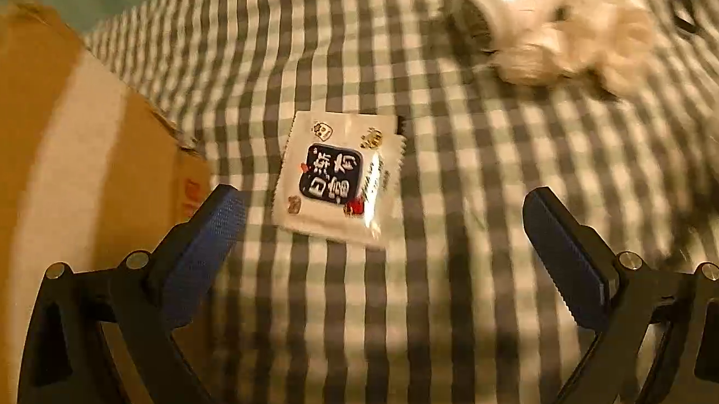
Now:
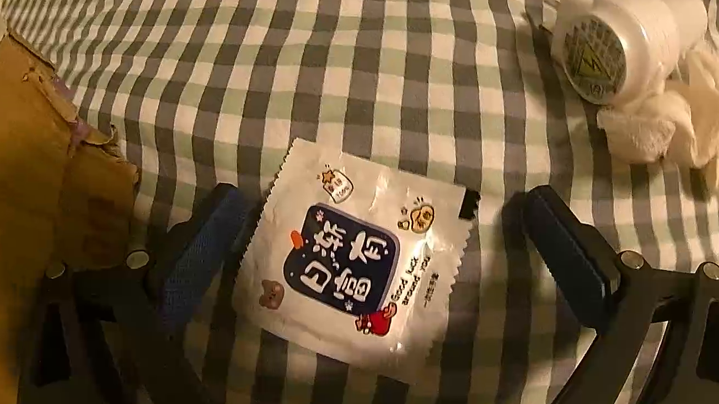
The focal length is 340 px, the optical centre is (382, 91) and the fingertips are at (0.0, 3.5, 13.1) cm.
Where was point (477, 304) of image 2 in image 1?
[419, 190]
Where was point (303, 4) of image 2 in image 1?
[295, 38]
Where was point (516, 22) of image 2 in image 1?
[432, 15]
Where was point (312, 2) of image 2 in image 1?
[300, 36]
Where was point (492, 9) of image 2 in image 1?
[414, 11]
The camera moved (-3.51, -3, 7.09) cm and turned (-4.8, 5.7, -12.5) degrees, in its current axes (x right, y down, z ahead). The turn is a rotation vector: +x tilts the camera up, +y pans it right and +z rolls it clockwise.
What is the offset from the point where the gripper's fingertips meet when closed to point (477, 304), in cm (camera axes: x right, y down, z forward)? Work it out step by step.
Same point in image 1: (419, 190)
Lens distortion: too large to triangulate
Estimated depth ≈ 8.4 cm
Right of the camera ≈ 2.8 cm
Down from the camera ≈ 6.4 cm
Offset = (right, down, depth) − fingertips = (2.8, 6.4, 8.4) − (0.0, 3.5, 13.1) = (2.8, 2.9, -4.7) cm
Between the fingers? no
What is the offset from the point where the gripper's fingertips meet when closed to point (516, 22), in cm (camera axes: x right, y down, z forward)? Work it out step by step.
Same point in image 1: (432, 15)
Lens distortion: small
With the camera's turn undone = (432, 15) rotated by (4.8, -5.7, 12.5) degrees = (417, -5)
Shift in x = 417 − 516 = -99 px
Pixels from centre = 417 − 382 = 35 px
Depth = (focal length × move right − pixels from centre × move ahead) ÷ shift = (340 × (-3.51) − 35 × 7.09) ÷ (-99) = (-1193.4 − 248.15) ÷ (-99) = -1441.55 ÷ (-99) = 14.6 cm
Right of the camera ≈ 6.1 cm
Down from the camera ≈ -3.2 cm
Offset = (right, down, depth) − fingertips = (6.1, -3.2, 14.6) − (0.0, 3.5, 13.1) = (6.1, -6.7, 1.5) cm
Between the fingers? no
